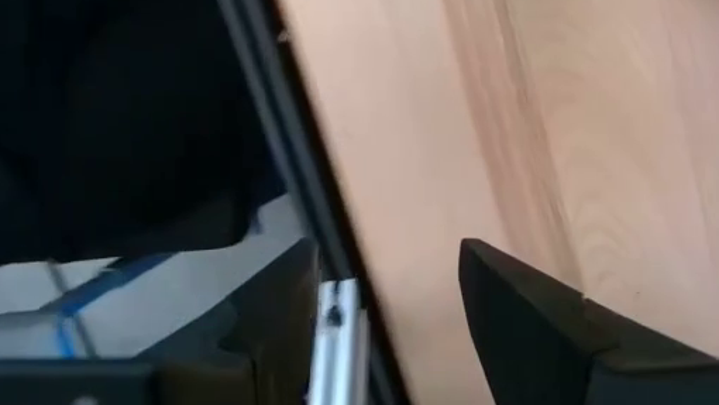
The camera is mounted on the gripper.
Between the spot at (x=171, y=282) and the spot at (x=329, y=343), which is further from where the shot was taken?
The spot at (x=171, y=282).
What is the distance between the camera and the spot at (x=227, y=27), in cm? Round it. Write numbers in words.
Twenty-two centimetres.
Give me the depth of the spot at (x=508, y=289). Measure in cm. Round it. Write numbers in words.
Eight centimetres.
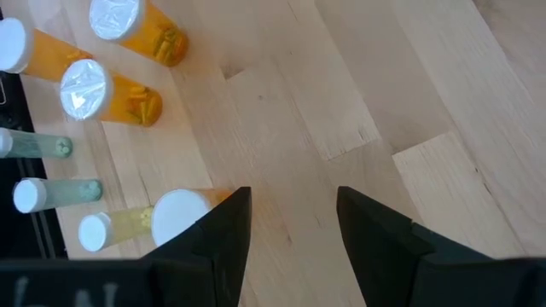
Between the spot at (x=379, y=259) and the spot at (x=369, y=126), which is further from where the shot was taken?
The spot at (x=369, y=126).
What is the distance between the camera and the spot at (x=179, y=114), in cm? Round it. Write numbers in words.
Twenty-five centimetres.
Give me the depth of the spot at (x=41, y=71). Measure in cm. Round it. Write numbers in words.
Twenty-four centimetres.
